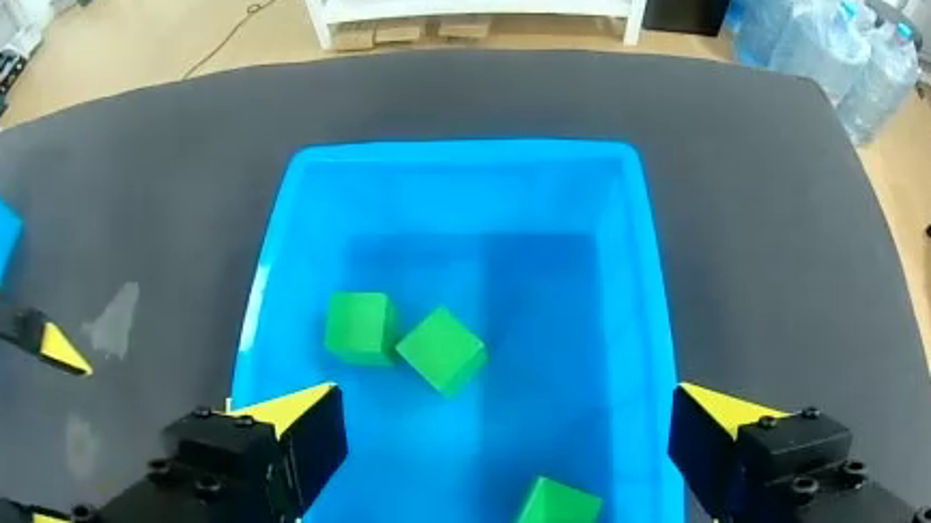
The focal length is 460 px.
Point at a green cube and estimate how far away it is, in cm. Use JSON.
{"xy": [439, 345], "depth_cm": 19.7}
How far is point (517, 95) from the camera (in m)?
0.33
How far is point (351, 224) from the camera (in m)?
0.25
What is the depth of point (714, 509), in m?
0.08
